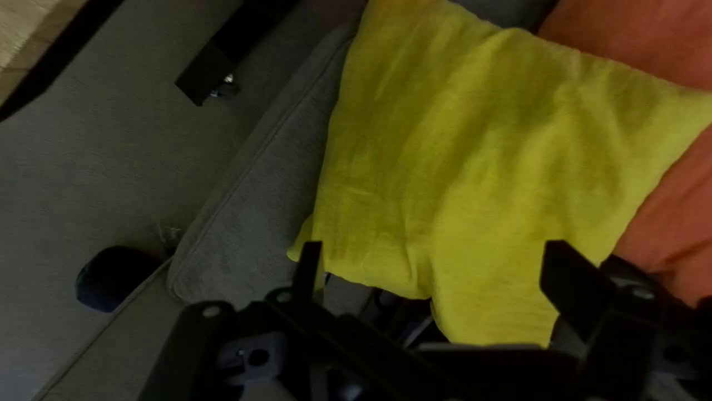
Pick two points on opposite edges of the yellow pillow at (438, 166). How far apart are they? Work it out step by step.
Real size ~ 36.4 cm
Edges: (329, 127), (621, 232)
Size in pixels = sqrt((621 - 329)**2 + (232 - 127)**2) = 310 px
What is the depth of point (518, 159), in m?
0.428
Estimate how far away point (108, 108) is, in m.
1.048
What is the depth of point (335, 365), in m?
0.087
